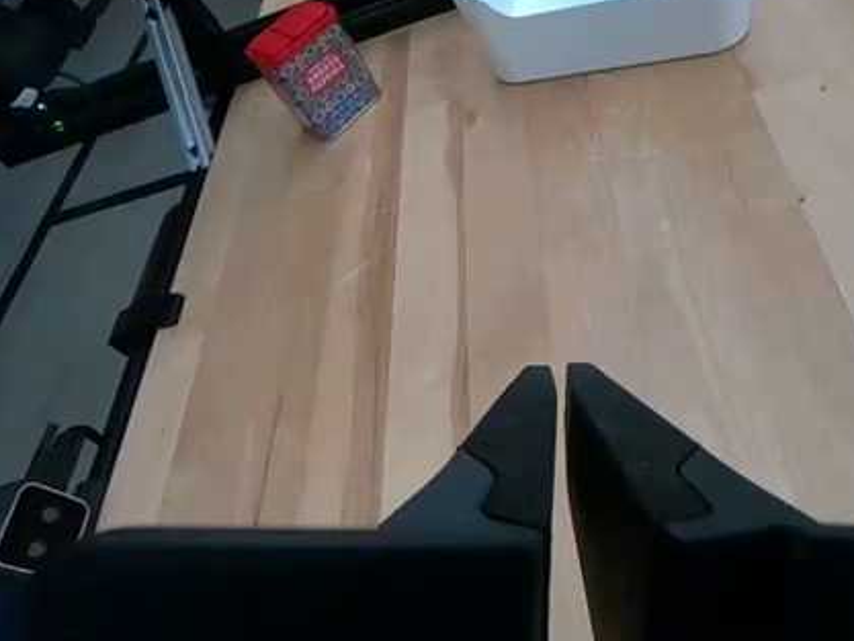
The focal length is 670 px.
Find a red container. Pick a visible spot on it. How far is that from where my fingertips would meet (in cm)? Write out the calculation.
Where the fingertips would meet: pixel (556, 386), depth ≈ 10.9 cm
Red container: pixel (306, 56), depth ≈ 48.1 cm
Ahead = object depth - fingertip depth = 48.1 - 10.9 = 37.2 cm
Right of the fingertips ≈ -14.6 cm
Down from the fingertips ≈ -17.6 cm
Total distance = √(ahead² + right² + down²) = √(37.2² + (-14.6)² + (-17.6)²) = 43.7 cm
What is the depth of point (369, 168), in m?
0.488
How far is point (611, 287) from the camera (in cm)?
35.5
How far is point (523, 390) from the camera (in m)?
0.093
